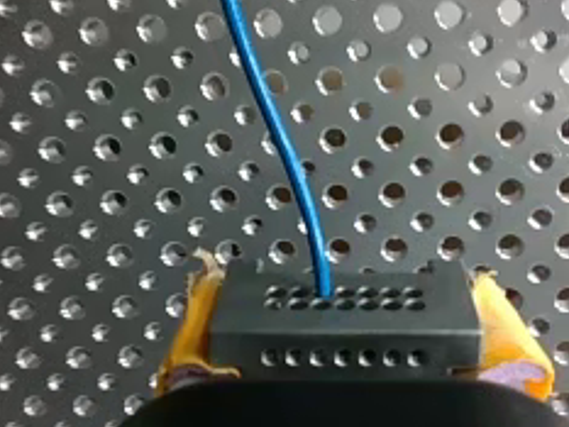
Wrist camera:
Q1. I need to know which of pixel [484, 362] and pixel [269, 230] is farther from the camera.
A1. pixel [269, 230]

Q2. Kindly provide the distance between the black connector seen at [343, 350] and pixel [269, 230]. Round it.
A2. About 6in.

Q3. I'm wondering how far pixel [514, 281] is from pixel [242, 220]. Round it.
A3. Just about 4in.

Q4. depth check: the black connector seen at [343, 350] vs pixel [35, 140], which is farther
A4. Pixel [35, 140].

